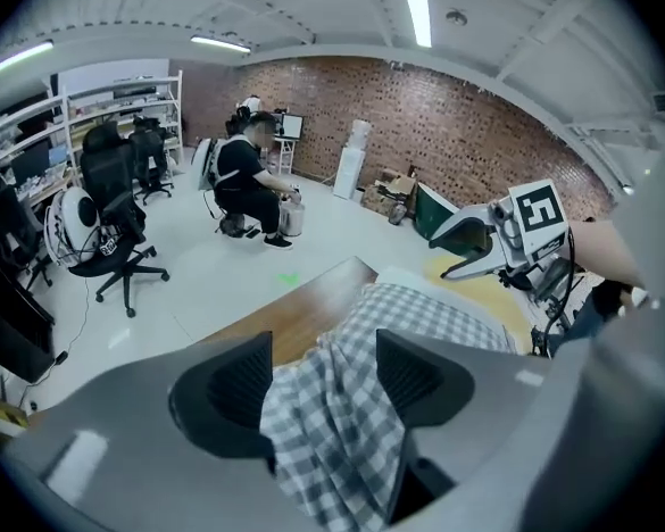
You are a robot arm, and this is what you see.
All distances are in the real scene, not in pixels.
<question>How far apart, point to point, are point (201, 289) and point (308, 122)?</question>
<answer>3.01 metres</answer>
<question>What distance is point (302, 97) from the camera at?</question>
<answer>2.15 metres</answer>
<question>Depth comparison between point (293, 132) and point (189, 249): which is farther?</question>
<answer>Point (293, 132)</answer>
